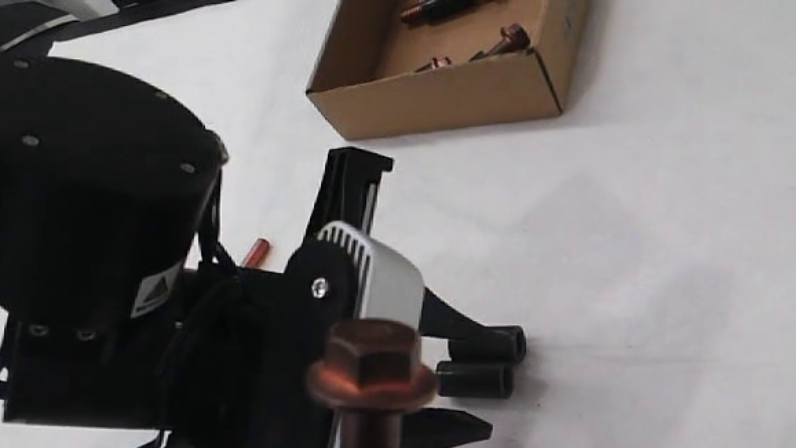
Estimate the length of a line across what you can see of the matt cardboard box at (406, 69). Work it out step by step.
Physical size ≈ 14.9 cm
Edge pixels: (316, 69), (572, 69)
Apparent size = 572 - 316 = 256 px
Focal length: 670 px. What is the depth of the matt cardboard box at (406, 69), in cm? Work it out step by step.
Depth = focal length × physical size / apparent size = 670 × 14.9 / 256 = 39.0 cm
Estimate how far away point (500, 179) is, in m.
0.368
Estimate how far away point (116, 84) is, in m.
0.182
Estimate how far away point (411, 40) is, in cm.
44.7
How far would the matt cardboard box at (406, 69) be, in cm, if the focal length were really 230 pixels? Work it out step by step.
Depth = focal length × physical size / apparent size = 230 × 14.9 / 256 = 13.4 cm
